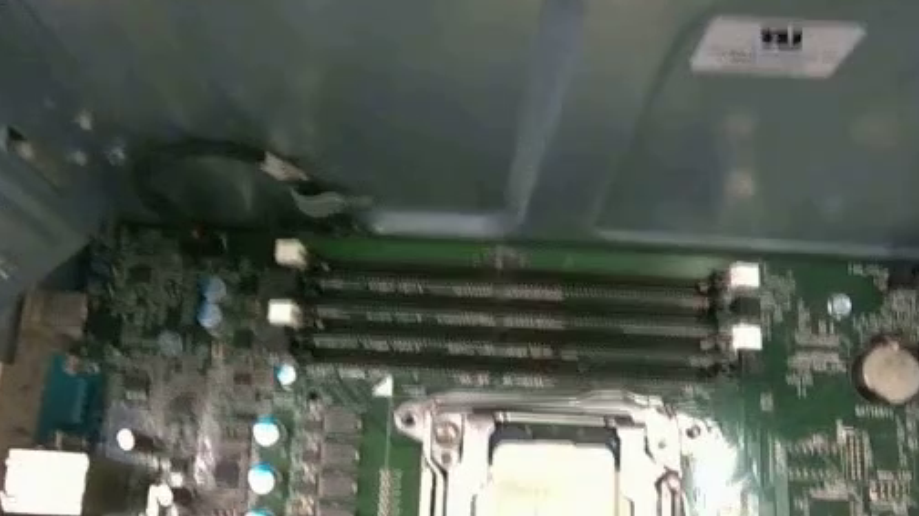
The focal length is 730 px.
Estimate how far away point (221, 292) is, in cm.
24.1
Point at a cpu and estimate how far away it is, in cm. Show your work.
Location: (553, 513)
Edge pixels: (473, 511), (618, 514)
Apparent span = √((618 - 473)² + (514 - 511)²) = 145 px
Real span ≈ 4.6 cm
Depth = focal length · real span / apparent span = 730 · 4.6 / 145 = 23.2 cm
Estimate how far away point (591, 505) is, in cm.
22.9
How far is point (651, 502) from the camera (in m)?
0.231
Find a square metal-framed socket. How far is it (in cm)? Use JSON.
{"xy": [431, 513], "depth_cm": 23.3}
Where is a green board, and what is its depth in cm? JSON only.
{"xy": [825, 502], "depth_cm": 23.9}
